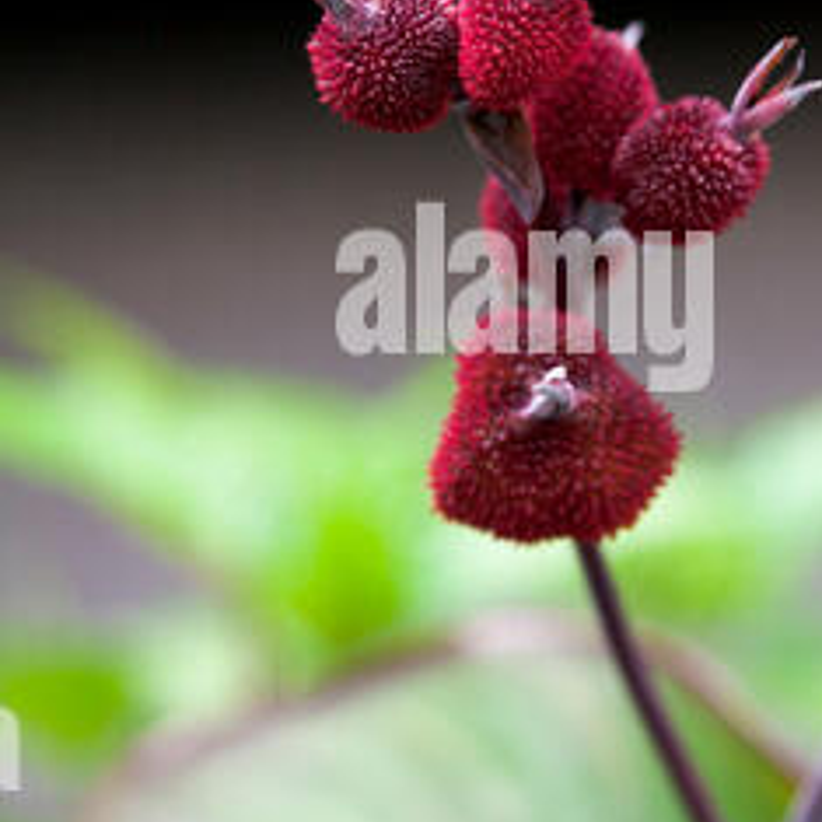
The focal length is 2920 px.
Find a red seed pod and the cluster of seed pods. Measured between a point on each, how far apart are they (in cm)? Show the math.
Red seed pod: at (550, 435), depth ≈ 33.3 cm
Cluster of seed pods: at (536, 120), depth ≈ 34.2 cm
Gap across the image ≈ 3.7 cm
Depth gap = 34.2 - 33.3 = 0.9 cm
Total distance = √(gap across the image² + depth gap²) = √(3.7² + 0.9²) = 3.8 cm
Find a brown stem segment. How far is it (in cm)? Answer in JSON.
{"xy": [666, 736], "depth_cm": 36.5}
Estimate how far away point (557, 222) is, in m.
0.343
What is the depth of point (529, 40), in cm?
31.1
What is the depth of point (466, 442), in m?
0.334
